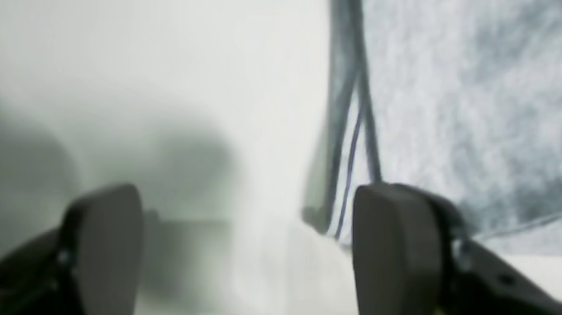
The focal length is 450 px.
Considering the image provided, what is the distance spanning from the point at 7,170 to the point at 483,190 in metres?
0.202

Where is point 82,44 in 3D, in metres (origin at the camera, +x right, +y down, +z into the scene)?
(-0.083, -0.047, 0.189)

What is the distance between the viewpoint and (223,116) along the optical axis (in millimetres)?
178

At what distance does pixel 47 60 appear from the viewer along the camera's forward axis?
0.194m

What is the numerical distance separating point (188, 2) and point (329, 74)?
6.0cm

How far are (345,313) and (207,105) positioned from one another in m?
0.100

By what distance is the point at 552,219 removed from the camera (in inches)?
6.08

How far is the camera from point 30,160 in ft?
0.657

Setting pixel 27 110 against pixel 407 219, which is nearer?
pixel 407 219

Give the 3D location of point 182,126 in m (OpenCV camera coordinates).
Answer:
(-0.040, -0.012, 0.183)

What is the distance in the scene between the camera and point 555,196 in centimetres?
15.4

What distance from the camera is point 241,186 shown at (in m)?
0.180

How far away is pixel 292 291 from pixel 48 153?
4.91 inches

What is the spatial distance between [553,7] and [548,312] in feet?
0.388

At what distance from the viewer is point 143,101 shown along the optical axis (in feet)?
0.609

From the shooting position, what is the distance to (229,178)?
0.181 meters

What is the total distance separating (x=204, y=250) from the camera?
0.616 feet

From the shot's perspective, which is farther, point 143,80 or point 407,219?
point 143,80

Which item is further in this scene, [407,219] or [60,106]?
[60,106]

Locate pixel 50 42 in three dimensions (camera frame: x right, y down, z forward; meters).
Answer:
(-0.098, -0.049, 0.193)

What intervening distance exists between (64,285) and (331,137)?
115 mm
